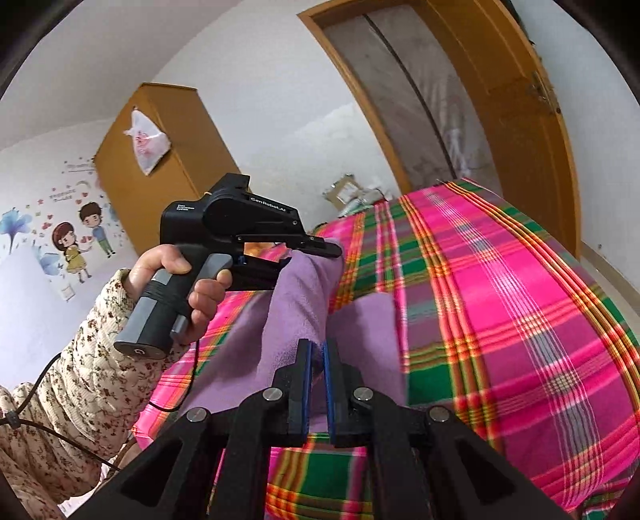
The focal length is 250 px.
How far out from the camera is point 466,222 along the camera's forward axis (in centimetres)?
36.4

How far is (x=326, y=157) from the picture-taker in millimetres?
1465

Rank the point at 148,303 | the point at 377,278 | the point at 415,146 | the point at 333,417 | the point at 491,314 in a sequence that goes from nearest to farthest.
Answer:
the point at 333,417
the point at 148,303
the point at 491,314
the point at 377,278
the point at 415,146

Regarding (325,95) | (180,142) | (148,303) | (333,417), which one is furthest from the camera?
(325,95)

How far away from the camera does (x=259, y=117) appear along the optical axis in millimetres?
1388

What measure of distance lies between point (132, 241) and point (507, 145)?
2661 millimetres

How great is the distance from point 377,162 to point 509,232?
1.328 meters

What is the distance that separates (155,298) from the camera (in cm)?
15.3

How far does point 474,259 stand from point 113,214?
6.968 ft

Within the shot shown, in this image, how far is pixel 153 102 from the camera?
35.18 inches

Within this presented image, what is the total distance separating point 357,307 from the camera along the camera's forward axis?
10.53 inches

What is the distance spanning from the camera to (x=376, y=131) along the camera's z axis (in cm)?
129.4

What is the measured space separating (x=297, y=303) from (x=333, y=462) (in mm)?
134

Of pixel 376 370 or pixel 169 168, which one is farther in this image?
pixel 169 168

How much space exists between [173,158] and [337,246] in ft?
4.274

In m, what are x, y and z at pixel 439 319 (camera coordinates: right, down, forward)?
(0.124, 0.039, 0.227)

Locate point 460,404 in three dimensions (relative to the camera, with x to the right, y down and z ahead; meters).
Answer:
(0.104, 0.090, 0.141)

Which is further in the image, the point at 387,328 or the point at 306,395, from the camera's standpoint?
the point at 387,328

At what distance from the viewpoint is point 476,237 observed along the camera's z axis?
312 millimetres

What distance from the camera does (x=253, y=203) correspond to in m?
0.195

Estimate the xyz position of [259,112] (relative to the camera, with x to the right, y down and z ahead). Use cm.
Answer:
(-40.2, -116.4, 136.7)

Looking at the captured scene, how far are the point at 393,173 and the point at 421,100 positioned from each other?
0.693 metres
